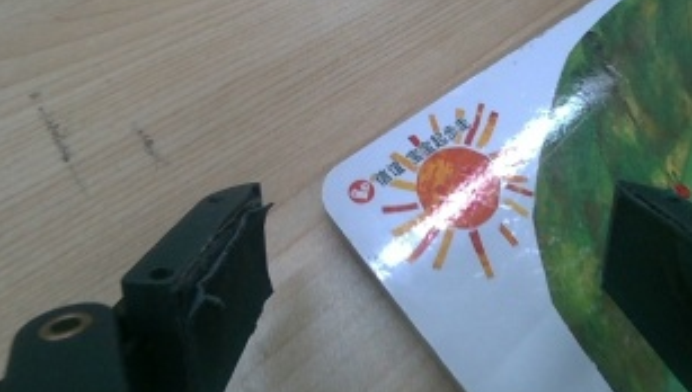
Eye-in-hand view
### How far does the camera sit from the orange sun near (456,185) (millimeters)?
126

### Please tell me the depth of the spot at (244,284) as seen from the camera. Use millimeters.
89

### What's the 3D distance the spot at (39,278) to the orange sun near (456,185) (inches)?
4.4

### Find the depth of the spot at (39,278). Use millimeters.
133

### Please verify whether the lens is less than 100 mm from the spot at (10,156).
no

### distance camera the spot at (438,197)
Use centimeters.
12.5

